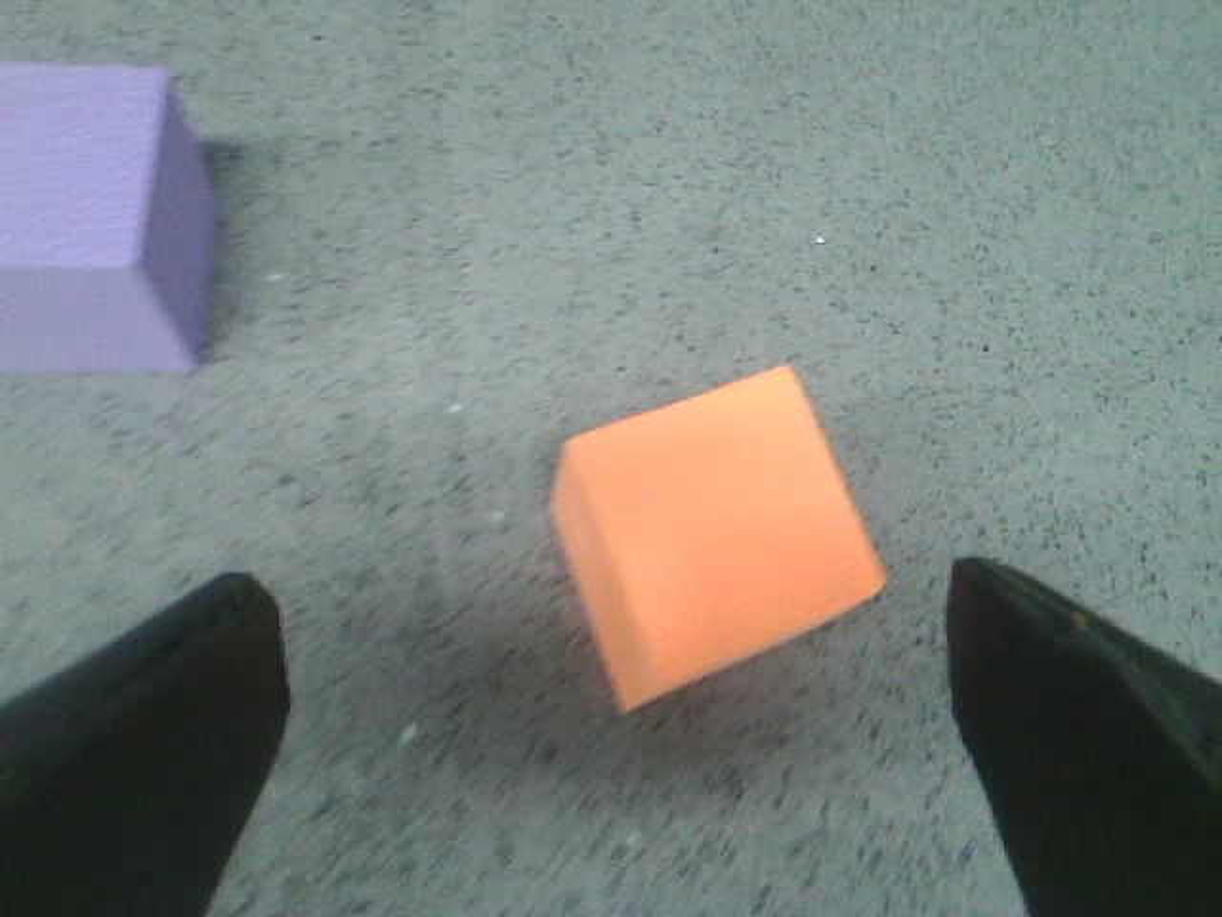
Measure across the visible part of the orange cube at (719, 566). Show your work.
Physical size ~ 5.9 cm
Opposite edges: (653, 411), (756, 651)
Size in pixels = sqrt((756 - 653)**2 + (651 - 411)**2) = 261 px
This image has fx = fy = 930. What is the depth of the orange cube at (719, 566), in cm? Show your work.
Distance = focal length * physical size / size in pixels = 930 * 5.9 / 261 = 21.0 cm
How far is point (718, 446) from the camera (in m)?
0.220
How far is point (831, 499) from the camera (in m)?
0.217
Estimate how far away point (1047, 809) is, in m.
0.083
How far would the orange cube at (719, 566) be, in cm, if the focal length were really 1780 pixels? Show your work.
Distance = focal length * physical size / size in pixels = 1780 * 5.9 / 261 = 40.2 cm
